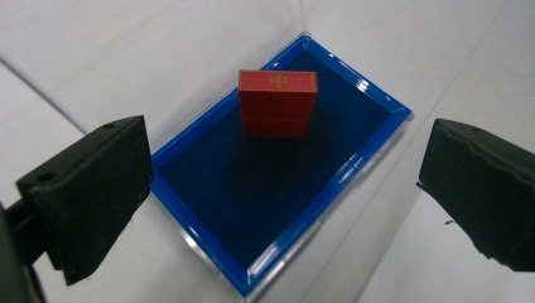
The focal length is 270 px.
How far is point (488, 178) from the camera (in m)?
0.066
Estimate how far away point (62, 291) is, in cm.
13.0
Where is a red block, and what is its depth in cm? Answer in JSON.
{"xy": [278, 102], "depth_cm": 12.0}
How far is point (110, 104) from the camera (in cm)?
17.3
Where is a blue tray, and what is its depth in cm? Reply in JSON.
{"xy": [189, 190], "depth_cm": 13.7}
